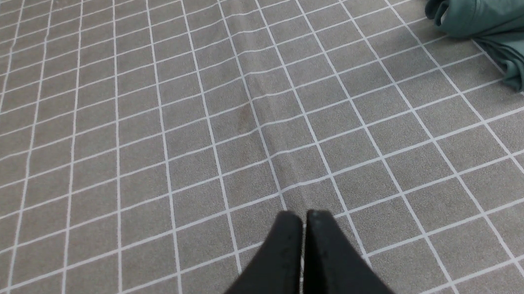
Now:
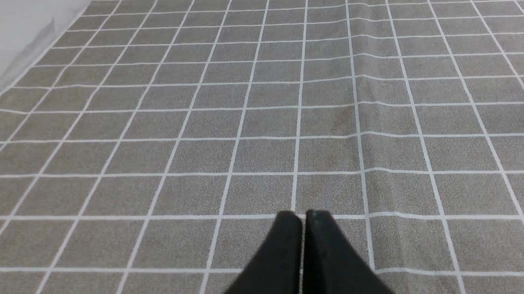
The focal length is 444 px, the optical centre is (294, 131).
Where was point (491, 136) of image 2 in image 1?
[353, 99]
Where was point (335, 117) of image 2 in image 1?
[237, 117]
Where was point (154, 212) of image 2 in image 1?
[122, 244]
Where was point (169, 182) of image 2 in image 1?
[125, 216]
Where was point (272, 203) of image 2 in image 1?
[210, 206]
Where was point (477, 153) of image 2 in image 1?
[345, 116]
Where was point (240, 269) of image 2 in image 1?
[201, 263]
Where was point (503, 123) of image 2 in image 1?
[359, 85]
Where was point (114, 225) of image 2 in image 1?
[96, 264]
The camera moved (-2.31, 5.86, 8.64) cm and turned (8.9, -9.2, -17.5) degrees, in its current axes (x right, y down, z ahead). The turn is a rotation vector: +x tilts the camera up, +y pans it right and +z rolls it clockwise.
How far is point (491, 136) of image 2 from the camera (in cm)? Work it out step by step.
In image 1: (353, 99)
Lens distortion: small
Corrected for the turn = (353, 99) rotated by (-8.9, 9.2, 17.5) degrees = (424, 198)
Shift in x = 424 - 491 = -67 px
Pixels from centre = 424 - 294 = 130 px
Depth = (focal length · move right - pixels from centre · move ahead) / shift = (444 · (-2.31) - 130 · 8.64) / (-67) = (-1025.64 - 1123.2) / (-67) = -2148.84 / (-67) = 32.1 cm
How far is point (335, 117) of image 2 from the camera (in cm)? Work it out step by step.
In image 1: (237, 117)
Lens distortion: small
Corrected for the turn = (237, 117) rotated by (-8.9, 9.2, 17.5) degrees = (304, 179)
Shift in y = 179 - 117 = 62 px
Pixels from centre = 179 - 131 = 48 px
Depth = (focal length · move down - pixels from centre · move ahead) / shift = (444 · 5.86 - 48 · 8.64) / 62 = (2601.84 - 414.72) / 62 = 2187.12 / 62 = 35.3 cm
